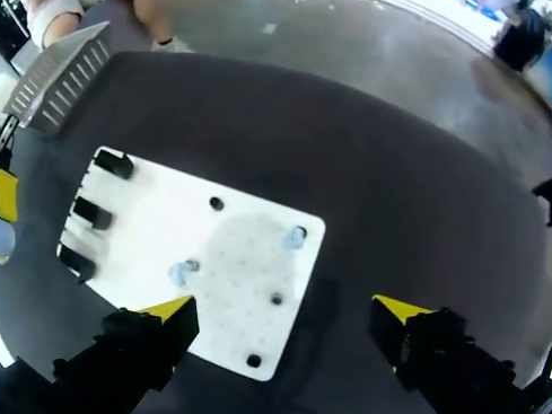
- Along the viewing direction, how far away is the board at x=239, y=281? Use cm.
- Looks like 19.7 cm.
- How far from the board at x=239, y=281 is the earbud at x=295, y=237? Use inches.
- Best guess: 2.4 in.
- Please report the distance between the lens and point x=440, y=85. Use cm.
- Estimated at 110.8 cm.
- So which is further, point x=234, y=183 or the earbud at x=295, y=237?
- Point x=234, y=183 sits farther back.
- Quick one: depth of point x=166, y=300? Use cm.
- It's roughly 19.4 cm from the lens.
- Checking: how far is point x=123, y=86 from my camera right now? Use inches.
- About 11.3 in.
